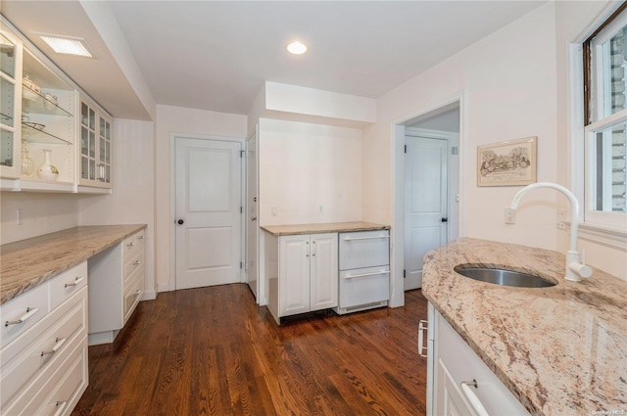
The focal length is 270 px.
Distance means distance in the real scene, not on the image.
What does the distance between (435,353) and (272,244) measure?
78.5 inches

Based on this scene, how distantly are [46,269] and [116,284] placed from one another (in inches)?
46.1

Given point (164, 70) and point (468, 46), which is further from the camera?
point (164, 70)

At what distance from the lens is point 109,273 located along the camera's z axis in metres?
2.24

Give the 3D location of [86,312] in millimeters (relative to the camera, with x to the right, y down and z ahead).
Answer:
(-1345, 622, 1621)

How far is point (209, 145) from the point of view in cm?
371

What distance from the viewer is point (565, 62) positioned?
1.51m

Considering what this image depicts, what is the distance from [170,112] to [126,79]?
4.90 feet

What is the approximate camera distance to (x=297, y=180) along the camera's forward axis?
3275mm

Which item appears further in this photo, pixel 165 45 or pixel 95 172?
pixel 95 172

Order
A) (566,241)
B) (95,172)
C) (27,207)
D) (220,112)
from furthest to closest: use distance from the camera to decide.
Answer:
(220,112), (95,172), (27,207), (566,241)

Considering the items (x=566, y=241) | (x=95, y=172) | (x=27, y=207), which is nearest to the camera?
(x=566, y=241)

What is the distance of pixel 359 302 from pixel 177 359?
1733 mm

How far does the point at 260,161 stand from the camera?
3086 millimetres

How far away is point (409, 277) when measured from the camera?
366cm

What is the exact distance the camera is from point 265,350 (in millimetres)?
2182

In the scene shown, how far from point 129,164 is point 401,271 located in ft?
11.0

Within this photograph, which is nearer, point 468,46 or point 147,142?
point 468,46

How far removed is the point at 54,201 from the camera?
96.4 inches

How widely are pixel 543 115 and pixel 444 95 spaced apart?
84cm

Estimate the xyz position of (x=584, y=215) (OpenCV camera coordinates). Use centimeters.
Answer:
(139, 4, 140)

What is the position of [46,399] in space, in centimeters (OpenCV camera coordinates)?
(-119, 86, 122)

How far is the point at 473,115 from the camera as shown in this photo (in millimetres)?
2094
